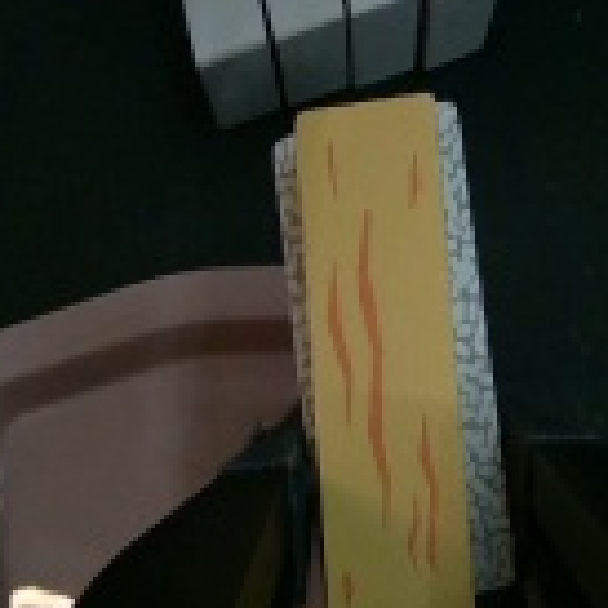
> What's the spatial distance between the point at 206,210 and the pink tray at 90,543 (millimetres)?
81 mm.
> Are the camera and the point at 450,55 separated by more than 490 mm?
No.
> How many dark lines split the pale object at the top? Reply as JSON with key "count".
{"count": 3}
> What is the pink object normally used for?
It is a tray, normally used for holding or carrying things.
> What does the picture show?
A yellow strip with orange streaks lies over a white piece with dark speckles, with a pink tray to the left and a pale, segmented object at the top on a dark surface.
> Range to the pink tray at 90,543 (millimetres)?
204 mm.
